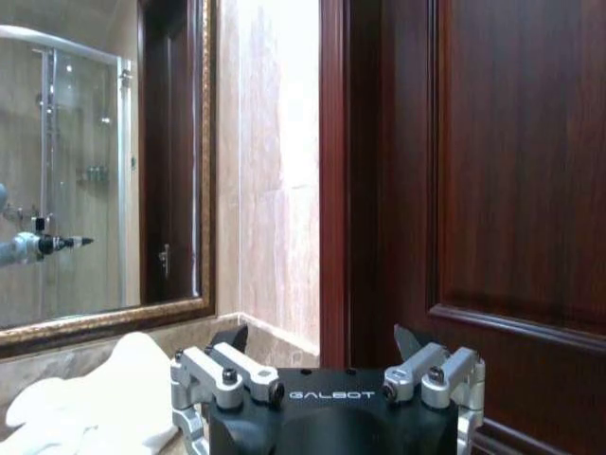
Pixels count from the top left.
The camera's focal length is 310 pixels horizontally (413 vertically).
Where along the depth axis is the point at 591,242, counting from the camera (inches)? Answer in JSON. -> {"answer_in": 16.9}
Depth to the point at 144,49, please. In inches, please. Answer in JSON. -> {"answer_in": 63.7}
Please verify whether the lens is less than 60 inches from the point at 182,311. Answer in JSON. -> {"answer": true}
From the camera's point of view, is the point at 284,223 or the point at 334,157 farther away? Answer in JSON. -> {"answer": "point at 284,223"}
